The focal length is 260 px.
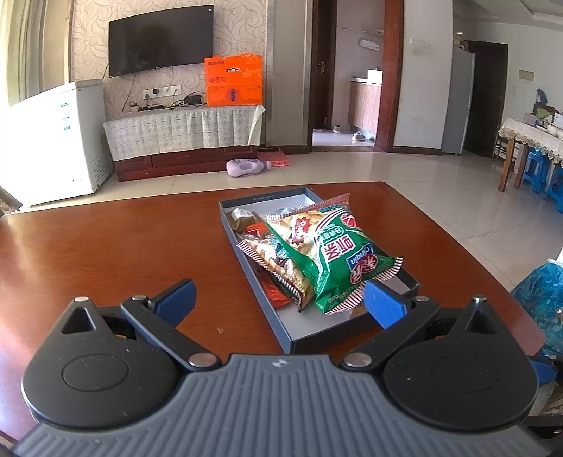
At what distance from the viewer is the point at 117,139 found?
64.09 inches

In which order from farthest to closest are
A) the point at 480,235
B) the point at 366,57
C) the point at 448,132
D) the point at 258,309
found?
the point at 366,57 > the point at 448,132 > the point at 480,235 > the point at 258,309

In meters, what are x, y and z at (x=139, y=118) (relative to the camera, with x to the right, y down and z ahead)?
(-1.020, -0.728, 1.597)

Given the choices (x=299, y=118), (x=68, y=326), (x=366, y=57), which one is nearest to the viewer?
(x=68, y=326)

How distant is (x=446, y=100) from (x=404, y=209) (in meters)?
2.947

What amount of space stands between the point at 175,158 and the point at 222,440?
2.024m

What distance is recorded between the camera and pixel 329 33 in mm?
2875

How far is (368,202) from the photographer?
556mm

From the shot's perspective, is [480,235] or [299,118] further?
[299,118]

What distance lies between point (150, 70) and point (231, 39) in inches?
28.89

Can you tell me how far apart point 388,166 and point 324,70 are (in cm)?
187.5

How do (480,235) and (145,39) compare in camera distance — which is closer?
(480,235)

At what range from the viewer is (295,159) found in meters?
2.253

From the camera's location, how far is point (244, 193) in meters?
0.583

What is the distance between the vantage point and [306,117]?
2.264 metres

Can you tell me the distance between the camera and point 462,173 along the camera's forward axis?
2.257 m

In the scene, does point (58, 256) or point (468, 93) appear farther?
point (468, 93)

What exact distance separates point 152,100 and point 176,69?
345 millimetres

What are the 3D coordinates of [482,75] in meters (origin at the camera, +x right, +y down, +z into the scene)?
(3.028, -2.176, 2.583)

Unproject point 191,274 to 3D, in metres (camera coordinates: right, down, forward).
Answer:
(-0.127, 0.078, 0.351)

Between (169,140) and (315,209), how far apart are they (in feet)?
5.829

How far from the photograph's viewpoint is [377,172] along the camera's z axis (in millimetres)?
2059

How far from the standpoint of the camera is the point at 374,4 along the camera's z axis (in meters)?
2.651
